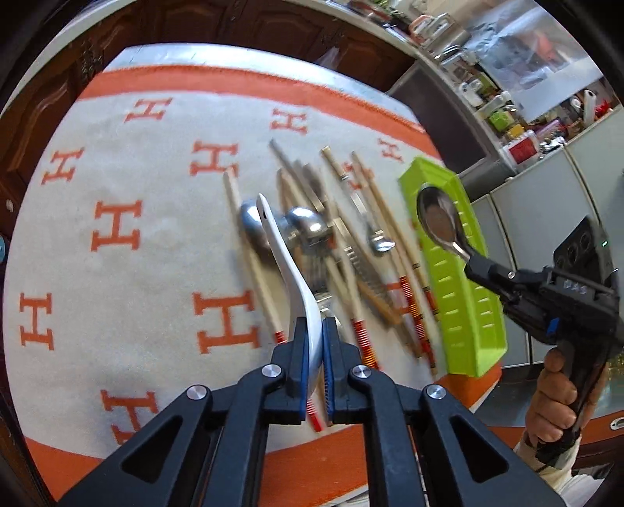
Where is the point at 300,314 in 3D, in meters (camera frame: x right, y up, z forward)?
(-0.005, -0.026, 0.123)

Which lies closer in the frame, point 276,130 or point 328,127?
point 276,130

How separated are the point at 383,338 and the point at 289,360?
0.157 metres

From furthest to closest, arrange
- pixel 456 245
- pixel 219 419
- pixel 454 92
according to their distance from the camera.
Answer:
1. pixel 454 92
2. pixel 456 245
3. pixel 219 419

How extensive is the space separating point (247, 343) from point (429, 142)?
53.9cm

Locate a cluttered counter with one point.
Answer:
(503, 102)

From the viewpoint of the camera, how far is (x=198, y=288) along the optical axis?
0.160 m

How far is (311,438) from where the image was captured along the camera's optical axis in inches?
6.15

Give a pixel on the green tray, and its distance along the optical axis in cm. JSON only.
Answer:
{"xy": [456, 273], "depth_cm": 23.9}

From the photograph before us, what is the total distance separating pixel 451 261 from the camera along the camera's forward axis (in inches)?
9.68

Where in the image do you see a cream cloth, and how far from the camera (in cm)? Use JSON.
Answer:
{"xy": [136, 233], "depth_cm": 14.9}

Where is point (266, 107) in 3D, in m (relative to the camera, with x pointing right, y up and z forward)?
(-0.056, 0.199, 0.252)

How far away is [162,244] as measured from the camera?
157mm

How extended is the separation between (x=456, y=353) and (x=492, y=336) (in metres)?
0.108

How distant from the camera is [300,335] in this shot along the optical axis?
0.100 metres

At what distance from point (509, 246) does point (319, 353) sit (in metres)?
0.742

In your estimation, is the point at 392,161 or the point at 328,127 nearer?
the point at 328,127

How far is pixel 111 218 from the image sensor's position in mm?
141

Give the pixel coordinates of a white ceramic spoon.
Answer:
[286,259]

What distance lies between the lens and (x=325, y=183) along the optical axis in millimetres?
245

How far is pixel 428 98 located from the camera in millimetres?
689
